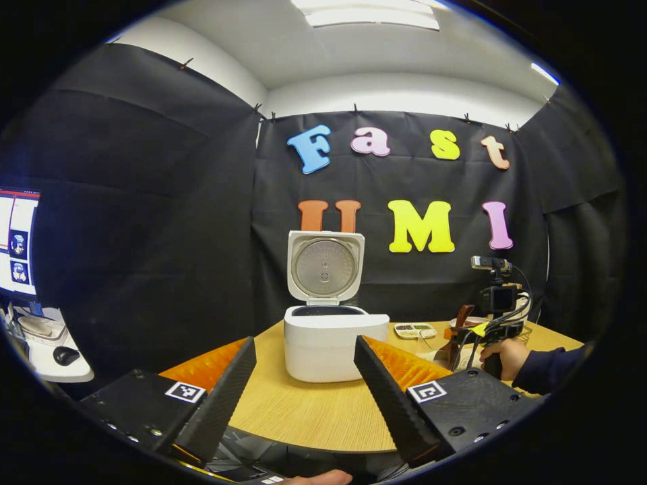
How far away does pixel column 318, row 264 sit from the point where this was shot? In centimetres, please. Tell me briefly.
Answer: Approximately 65.1 centimeters.
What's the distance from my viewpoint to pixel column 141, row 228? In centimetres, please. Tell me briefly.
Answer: Estimated at 58.8 centimeters.
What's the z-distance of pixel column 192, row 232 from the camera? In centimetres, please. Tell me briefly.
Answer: Depth: 80.8 centimeters.
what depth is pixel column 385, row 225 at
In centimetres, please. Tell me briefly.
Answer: 107.2 centimeters or so.
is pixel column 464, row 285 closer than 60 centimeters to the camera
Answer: no
